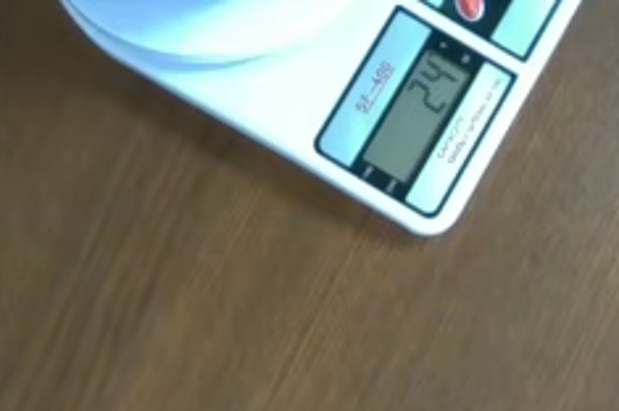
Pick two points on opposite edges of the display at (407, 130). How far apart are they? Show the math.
Physical span ≈ 5.0 cm
Edge pixels: (385, 170), (446, 62)
Span in pixels = sqrt((446 - 385)^2 + (170 - 62)^2) = 124 px
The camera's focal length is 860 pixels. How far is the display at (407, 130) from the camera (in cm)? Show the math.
Distance from the camera = focal length * physical span / span in pixels = 860 * 5.0 / 124 = 34.7 cm
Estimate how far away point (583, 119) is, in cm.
35.2
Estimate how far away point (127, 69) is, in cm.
36.6
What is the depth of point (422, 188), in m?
0.33
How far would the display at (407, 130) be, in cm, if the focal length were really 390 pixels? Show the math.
Distance from the camera = focal length * physical span / span in pixels = 390 * 5.0 / 124 = 15.7 cm
